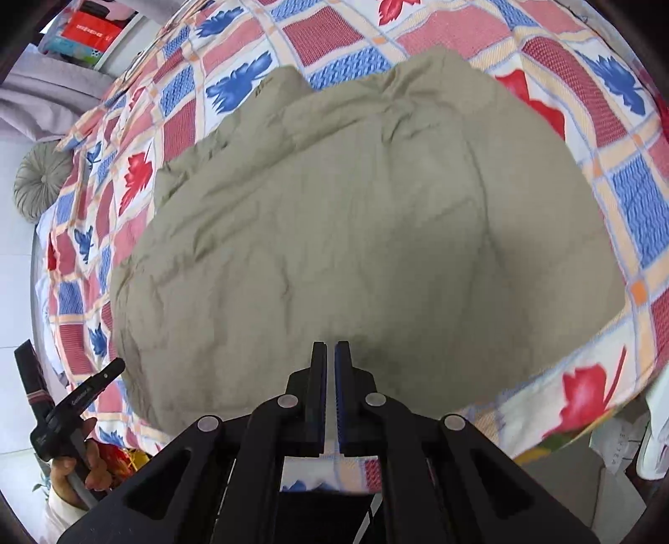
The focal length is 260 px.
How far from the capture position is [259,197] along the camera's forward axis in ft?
0.57

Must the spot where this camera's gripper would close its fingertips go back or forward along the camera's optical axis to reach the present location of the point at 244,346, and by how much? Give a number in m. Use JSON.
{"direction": "forward", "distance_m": 0.035}

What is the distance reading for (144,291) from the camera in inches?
8.84

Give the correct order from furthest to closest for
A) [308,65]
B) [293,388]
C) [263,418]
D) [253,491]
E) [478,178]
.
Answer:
1. [308,65]
2. [478,178]
3. [293,388]
4. [263,418]
5. [253,491]

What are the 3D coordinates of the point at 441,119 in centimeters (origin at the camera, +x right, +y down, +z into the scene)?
(7.9, -11.5, 13.8)

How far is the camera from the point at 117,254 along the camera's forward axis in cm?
38.0

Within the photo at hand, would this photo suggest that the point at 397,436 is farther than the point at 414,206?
No

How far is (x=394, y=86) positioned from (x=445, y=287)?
0.18 m

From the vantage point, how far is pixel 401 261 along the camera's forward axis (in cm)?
13.3

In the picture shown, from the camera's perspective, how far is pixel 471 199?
0.12 m

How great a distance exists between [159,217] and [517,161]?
32.5 centimetres

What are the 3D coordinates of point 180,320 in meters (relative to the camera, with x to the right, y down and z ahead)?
(-0.124, 0.029, 0.193)

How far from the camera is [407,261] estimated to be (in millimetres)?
132

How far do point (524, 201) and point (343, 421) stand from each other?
0.14m

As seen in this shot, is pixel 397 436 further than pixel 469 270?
No

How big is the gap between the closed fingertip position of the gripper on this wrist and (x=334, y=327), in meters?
0.02

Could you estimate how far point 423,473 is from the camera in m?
0.05

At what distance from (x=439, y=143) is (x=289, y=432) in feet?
0.55

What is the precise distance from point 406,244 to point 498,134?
0.344 feet

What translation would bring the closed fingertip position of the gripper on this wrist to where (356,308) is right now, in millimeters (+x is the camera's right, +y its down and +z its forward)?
(15, -25, 10)

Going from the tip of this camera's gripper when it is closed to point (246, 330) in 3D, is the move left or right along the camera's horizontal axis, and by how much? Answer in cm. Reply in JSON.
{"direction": "left", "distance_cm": 5.4}

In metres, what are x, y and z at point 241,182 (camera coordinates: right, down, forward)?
(-0.069, -0.084, 0.188)

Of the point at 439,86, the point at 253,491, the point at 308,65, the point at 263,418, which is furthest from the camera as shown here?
the point at 308,65

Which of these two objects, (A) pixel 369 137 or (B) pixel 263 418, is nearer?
(B) pixel 263 418

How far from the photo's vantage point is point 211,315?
0.581ft

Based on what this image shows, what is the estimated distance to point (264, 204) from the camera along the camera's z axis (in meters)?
0.17

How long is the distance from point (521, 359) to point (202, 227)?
0.24 meters
